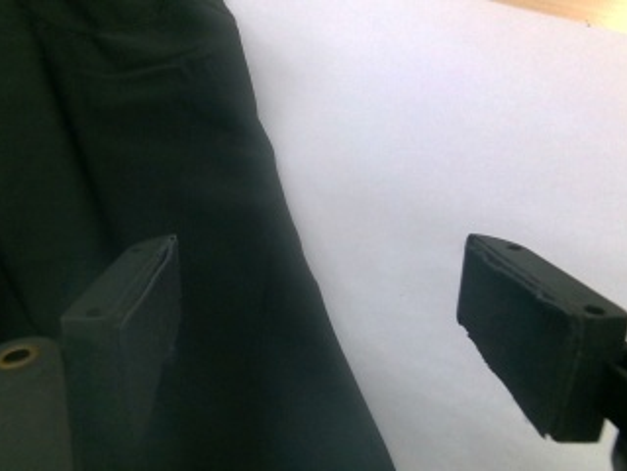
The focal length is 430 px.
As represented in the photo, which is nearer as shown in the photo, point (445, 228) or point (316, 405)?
point (316, 405)

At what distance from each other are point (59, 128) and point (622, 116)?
0.942 ft

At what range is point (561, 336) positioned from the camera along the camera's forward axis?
0.071m

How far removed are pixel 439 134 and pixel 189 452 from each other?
0.592 ft

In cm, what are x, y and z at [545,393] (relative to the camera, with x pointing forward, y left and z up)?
(7.5, -3.9, -2.7)

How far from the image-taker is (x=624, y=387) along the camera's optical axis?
6.7cm

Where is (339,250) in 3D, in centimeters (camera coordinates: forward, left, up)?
(17.8, -1.1, -0.6)

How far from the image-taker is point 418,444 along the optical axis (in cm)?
13.5

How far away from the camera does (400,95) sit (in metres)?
0.239

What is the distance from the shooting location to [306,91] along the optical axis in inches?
9.53

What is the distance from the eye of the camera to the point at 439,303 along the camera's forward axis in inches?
6.47

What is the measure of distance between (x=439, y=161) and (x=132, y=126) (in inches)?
6.09

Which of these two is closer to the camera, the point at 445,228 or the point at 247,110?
the point at 445,228

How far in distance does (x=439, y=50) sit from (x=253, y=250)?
18.0 centimetres

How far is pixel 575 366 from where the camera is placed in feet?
0.231

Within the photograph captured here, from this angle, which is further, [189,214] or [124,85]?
[124,85]

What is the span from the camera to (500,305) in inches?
3.44

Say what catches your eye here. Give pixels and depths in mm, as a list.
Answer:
- black garment (110, 148): 205 mm
